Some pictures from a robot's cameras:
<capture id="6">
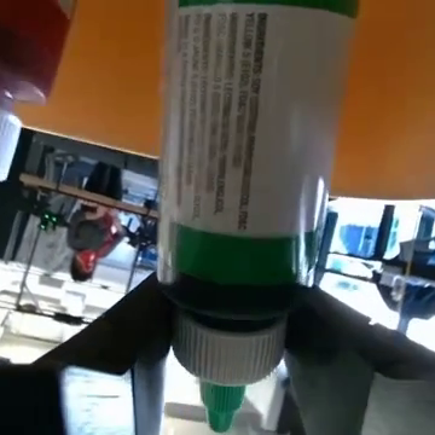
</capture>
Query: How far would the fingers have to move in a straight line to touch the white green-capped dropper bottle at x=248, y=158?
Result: 2.0 inches
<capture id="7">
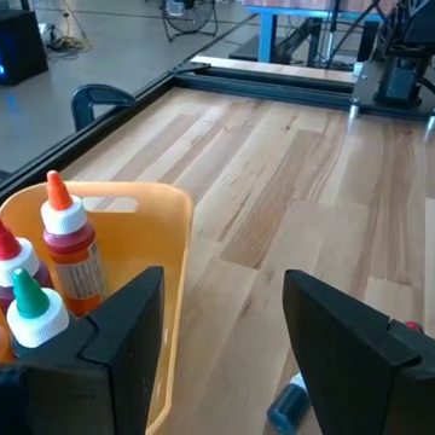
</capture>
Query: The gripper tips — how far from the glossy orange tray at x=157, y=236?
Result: 9.0 inches
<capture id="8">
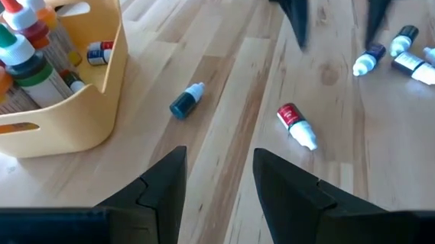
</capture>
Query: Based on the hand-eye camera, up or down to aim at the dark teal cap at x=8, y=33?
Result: up
